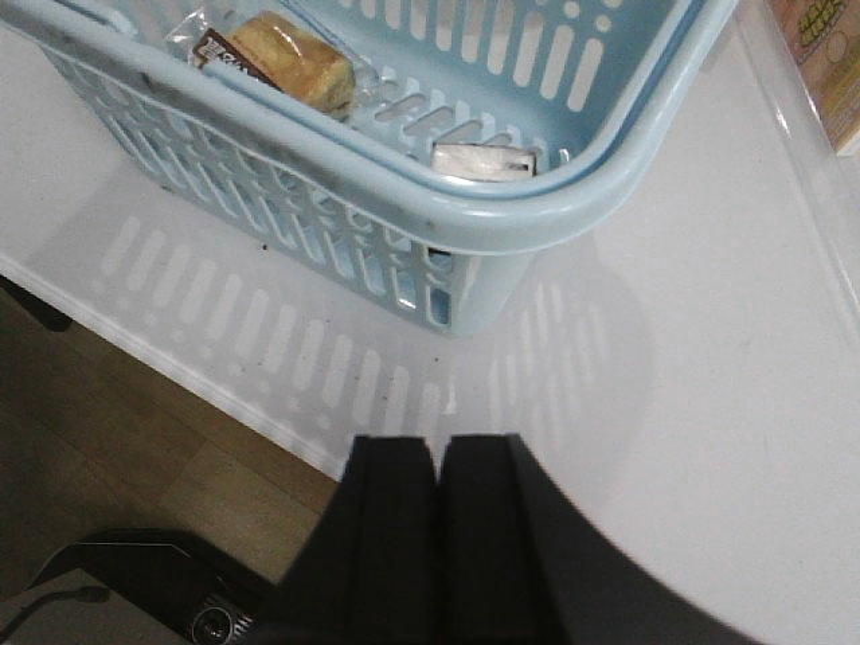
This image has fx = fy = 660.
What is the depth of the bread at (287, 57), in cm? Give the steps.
Real size ≈ 7.9 cm
Endpoints: (238, 28), (353, 95)
Apparent size = √((353 - 238)² + (95 - 28)²) = 133 px
Depth = focal length × real size / apparent size = 660 × 7.9 / 133 = 39.2 cm
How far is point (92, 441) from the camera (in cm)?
116.0
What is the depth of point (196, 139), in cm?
30.0
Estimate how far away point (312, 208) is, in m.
0.30
